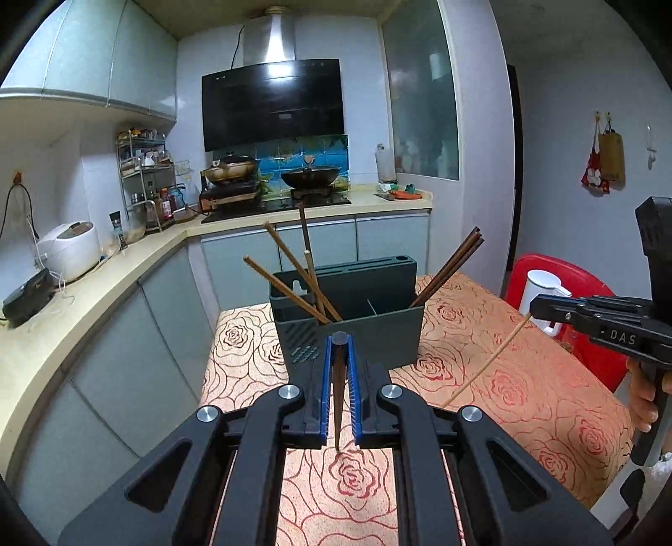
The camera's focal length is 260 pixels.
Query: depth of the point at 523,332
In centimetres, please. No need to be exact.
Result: 42 cm
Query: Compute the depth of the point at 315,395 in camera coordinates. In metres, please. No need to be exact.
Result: 0.08 m
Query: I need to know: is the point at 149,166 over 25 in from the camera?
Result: yes
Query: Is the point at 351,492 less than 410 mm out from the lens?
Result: yes
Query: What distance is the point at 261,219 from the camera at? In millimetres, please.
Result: 1091 mm
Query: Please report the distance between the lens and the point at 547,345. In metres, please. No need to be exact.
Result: 0.37 m
